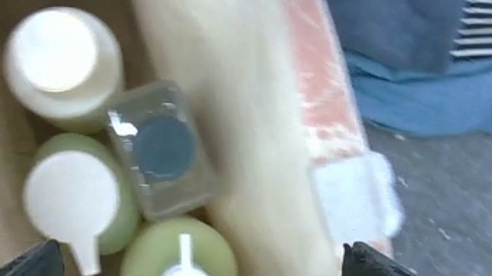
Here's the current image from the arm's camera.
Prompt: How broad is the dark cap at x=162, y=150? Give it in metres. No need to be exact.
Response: The dark cap at x=162, y=150: about 0.03 metres.

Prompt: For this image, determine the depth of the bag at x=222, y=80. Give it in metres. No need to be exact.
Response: Roughly 0.34 metres from the viewpoint.

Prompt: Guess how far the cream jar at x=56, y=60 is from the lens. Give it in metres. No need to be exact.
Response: Around 0.31 metres.

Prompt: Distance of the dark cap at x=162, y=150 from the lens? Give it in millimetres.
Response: I'd say 294 millimetres.

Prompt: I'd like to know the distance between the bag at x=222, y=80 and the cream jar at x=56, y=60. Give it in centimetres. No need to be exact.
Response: Around 10 centimetres.

